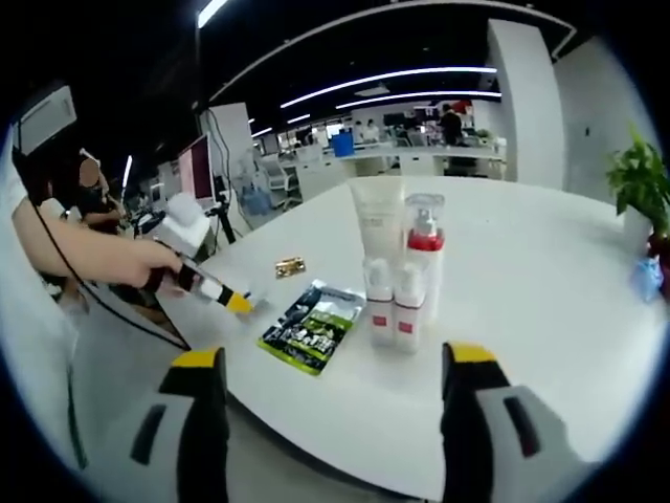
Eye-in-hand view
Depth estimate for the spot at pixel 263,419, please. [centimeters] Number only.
17.8
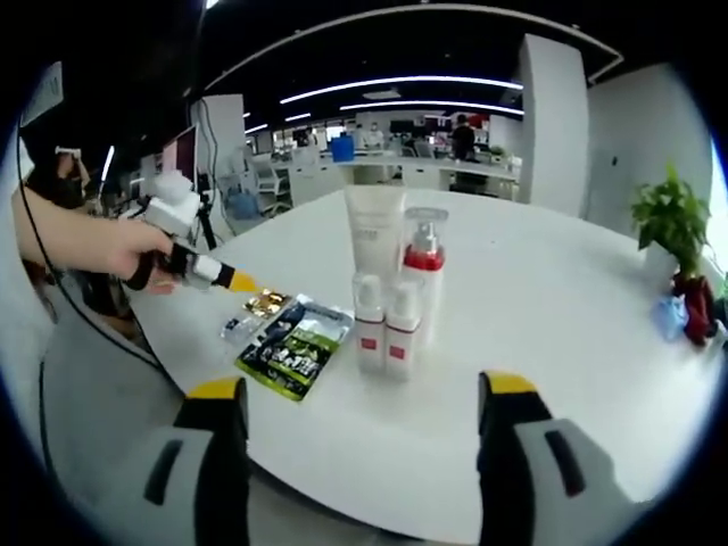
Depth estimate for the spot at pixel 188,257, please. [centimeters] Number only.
22.4
